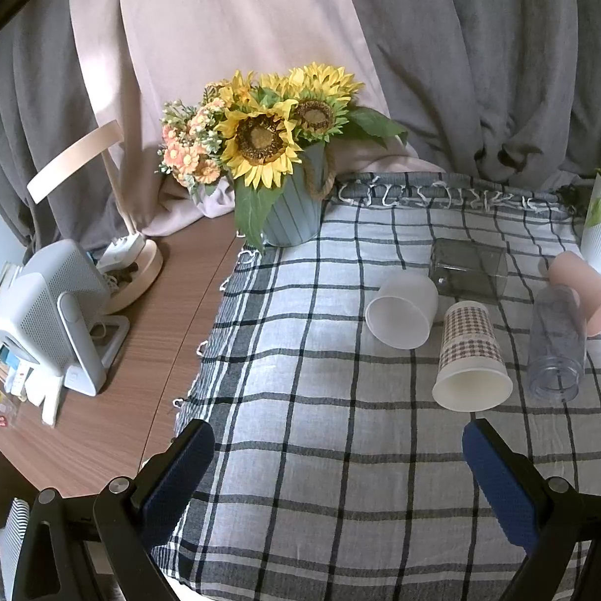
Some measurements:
Moving the sunflower pot near <293, 219> over to the pink cup near <592, 282> requires a horizontal shift in the frame to the right.
To place the white cup near <400, 315> at the sunflower pot near <293, 219>, the robot would have to move it horizontally to the left in the image.
The vertical direction in the picture that takes the pink cup near <592, 282> to the checked cloth near <337, 502> is down.
